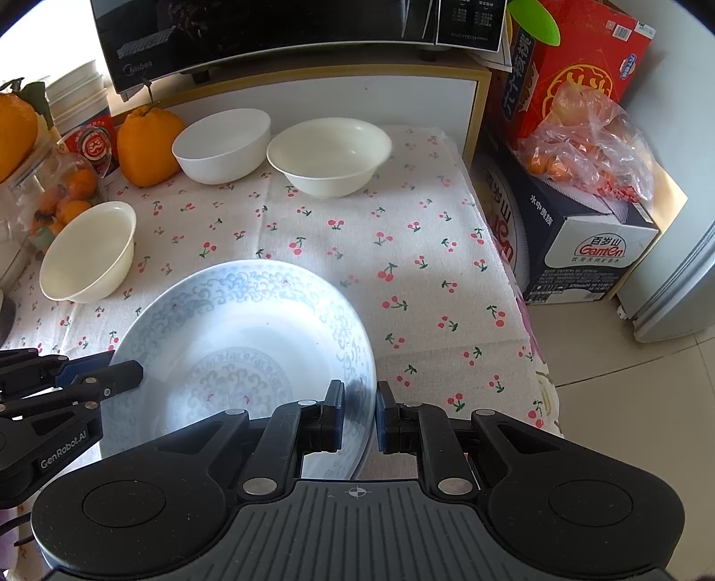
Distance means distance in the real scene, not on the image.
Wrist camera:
(1) The spot at pixel (375, 279) is how far from the spot at pixel (258, 180)? Tell me briefly.
Solution: I'd say 171 mm.
(2) The spot at pixel (597, 418) is how far from the spot at pixel (281, 448)? Tell me briefly.
Solution: I'd say 620 mm.
(3) The spot at pixel (486, 565) is how far from the spot at pixel (310, 153)? Tell me briefly.
Solution: I'd say 338 mm.
(4) In this picture, how far from the camera is the spot at pixel (375, 279)? Tell me briefly.
Solution: Maybe 242 mm.
